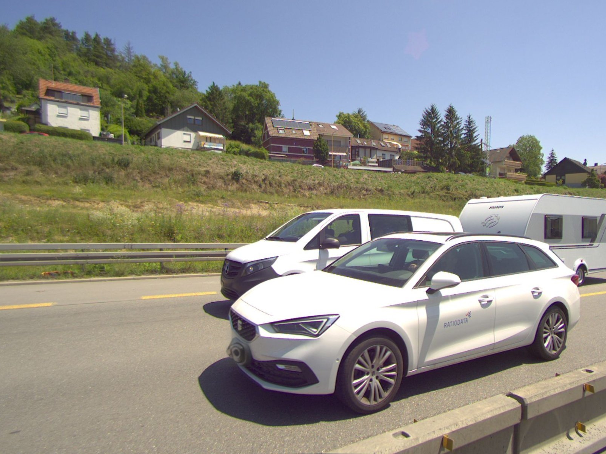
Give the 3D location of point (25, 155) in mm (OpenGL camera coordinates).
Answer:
(-22296, 5567, -31834)

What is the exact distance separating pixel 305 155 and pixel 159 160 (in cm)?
3447

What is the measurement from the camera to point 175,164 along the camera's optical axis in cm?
3913

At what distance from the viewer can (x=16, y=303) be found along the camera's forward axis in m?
7.04

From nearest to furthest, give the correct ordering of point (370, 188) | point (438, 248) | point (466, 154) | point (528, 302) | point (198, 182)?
point (528, 302)
point (438, 248)
point (198, 182)
point (370, 188)
point (466, 154)

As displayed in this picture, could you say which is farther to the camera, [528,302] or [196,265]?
[196,265]

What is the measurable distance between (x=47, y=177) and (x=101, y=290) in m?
28.7

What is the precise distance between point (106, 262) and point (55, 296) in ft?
12.8

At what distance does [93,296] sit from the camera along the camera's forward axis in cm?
778

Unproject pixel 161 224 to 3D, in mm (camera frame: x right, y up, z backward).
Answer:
(-5906, 88, -16123)

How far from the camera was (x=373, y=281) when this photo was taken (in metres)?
3.79

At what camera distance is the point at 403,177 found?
54.2 meters

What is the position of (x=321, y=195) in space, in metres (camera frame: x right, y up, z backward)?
(2.35, 3.68, -45.35)

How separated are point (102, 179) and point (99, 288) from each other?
28.7 meters

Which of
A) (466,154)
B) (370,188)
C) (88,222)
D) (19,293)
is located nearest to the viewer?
(19,293)

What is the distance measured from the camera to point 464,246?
4.33 meters

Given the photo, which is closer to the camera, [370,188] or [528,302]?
[528,302]

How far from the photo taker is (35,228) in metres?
14.4

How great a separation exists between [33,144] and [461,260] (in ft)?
132

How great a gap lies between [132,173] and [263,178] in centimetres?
1379

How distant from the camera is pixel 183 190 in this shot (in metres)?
36.3

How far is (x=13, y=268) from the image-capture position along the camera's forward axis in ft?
40.0

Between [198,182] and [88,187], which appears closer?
[88,187]
